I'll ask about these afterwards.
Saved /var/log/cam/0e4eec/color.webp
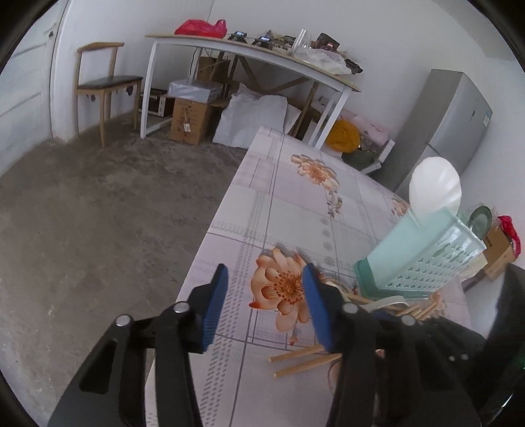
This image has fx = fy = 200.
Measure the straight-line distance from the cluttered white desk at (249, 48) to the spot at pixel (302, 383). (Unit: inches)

43.2

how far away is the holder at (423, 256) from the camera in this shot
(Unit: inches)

6.1

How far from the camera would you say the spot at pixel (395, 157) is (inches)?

65.8

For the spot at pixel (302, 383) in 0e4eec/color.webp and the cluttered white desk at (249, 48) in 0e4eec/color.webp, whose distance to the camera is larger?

cluttered white desk at (249, 48) in 0e4eec/color.webp

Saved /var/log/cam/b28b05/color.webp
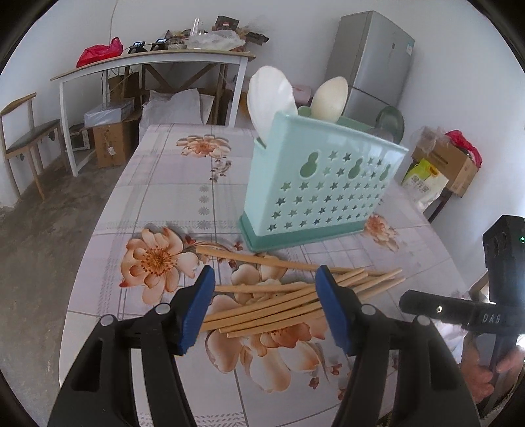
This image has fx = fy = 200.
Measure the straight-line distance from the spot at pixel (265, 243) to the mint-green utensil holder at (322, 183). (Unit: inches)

3.4

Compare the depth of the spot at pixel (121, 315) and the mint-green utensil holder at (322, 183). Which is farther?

mint-green utensil holder at (322, 183)

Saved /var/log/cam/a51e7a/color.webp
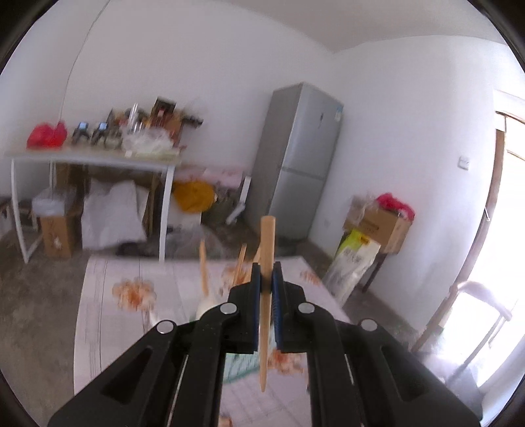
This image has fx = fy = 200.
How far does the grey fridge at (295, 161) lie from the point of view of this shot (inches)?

72.8

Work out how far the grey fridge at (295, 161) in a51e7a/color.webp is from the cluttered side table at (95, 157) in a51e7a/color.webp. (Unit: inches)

64.3

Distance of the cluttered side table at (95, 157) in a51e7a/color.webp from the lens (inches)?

26.1

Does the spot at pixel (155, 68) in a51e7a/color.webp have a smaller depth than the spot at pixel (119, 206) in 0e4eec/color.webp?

no

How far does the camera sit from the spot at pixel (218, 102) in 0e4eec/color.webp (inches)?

44.5

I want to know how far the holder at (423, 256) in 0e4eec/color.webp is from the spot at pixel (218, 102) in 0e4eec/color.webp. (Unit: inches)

52.8

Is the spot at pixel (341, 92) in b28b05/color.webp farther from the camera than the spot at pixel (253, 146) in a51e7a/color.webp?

no

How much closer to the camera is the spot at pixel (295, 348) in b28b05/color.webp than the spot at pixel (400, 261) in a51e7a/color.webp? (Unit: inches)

46.3

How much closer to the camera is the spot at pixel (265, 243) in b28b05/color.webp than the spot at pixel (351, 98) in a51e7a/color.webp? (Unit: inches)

63.3

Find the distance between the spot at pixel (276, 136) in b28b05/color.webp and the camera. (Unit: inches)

5.5

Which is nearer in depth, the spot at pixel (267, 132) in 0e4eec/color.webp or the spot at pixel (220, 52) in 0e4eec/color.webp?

spot at pixel (267, 132) in 0e4eec/color.webp

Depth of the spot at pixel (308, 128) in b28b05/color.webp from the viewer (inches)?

5.2

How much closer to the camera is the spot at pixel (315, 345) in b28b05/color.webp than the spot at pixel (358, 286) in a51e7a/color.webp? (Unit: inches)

57.4

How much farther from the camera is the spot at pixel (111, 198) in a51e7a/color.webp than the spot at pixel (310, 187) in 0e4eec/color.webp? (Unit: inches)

30.7

